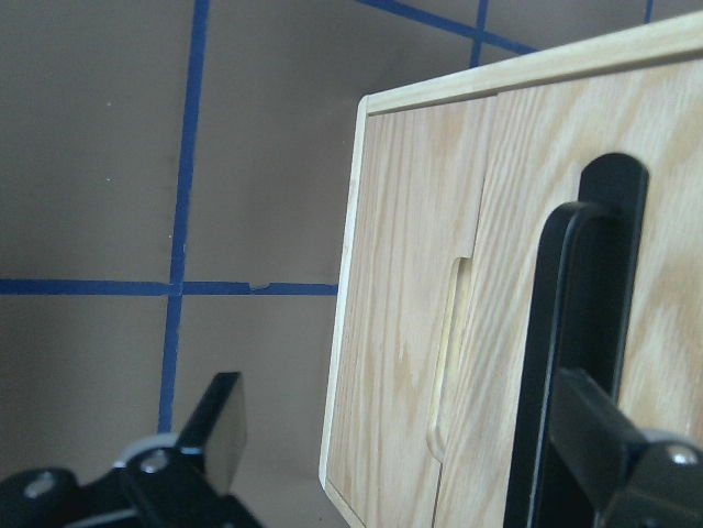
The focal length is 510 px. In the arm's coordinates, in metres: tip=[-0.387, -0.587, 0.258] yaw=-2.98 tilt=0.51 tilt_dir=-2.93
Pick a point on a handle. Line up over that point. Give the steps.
Handle: at (589, 241)
Spot straight below the gripper: (214, 263)
Error right in the image ~ 0.095 m
Error up in the image ~ 0.037 m
Image right, in the arm's axes = (cos(yaw), sin(yaw)) = (cos(-2.98), sin(-2.98)) = (-0.987, -0.161)
Image up, in the arm's axes = (-sin(yaw), cos(yaw)) = (0.161, -0.987)
Move = error right * image right + error up * image up = 0.095 * (-0.987, -0.161) + 0.037 * (0.161, -0.987) = (-0.088, -0.052) m
Target = tip + move = (-0.387, -0.587) + (-0.088, -0.052) = (-0.475, -0.639) m
Length of the move = sqrt((-0.088)**2 + (-0.052)**2) = 0.102 m
Lined up to begin with (within 0.02 m)? 0.102 >= 0.02, so no
